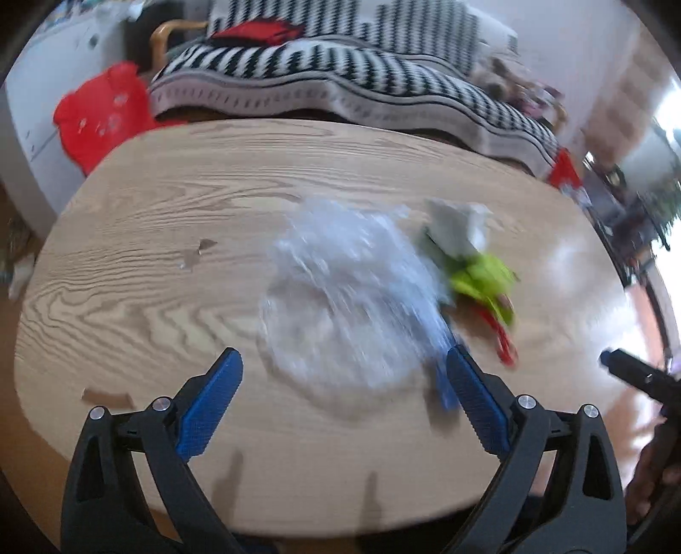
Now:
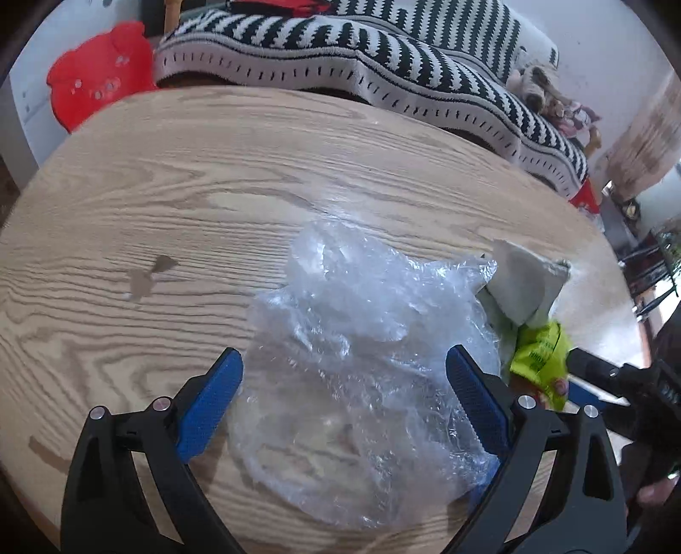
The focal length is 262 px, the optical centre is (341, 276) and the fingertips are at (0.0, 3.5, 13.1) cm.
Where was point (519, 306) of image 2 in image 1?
[449, 242]
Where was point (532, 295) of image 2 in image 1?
[455, 232]
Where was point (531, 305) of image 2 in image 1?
[456, 239]
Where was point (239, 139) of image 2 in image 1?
[245, 161]
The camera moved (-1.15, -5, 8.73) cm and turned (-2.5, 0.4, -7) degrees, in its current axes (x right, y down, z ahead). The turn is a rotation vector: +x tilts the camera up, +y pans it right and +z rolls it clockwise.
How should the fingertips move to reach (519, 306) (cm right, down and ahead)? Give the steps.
Same point in image 1: (449, 242)
Lens distortion: too large to triangulate
Depth ≈ 15.0 cm
Right of the camera ≈ 12.4 cm
Down from the camera ≈ 2.1 cm
Offset = (right, down, depth) - fingertips = (12.4, 2.1, 15.0) - (0.0, 3.5, 13.1) = (12.4, -1.4, 1.9) cm
Between the fingers? no
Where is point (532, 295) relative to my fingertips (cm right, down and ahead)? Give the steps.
Same point in image 1: (455, 232)
Lens distortion: too large to triangulate
Depth ≈ 13.7 cm
Right of the camera ≈ 12.4 cm
Down from the camera ≈ 1.3 cm
Offset = (right, down, depth) - fingertips = (12.4, 1.3, 13.7) - (0.0, 3.5, 13.1) = (12.4, -2.2, 0.6) cm
Between the fingers? no
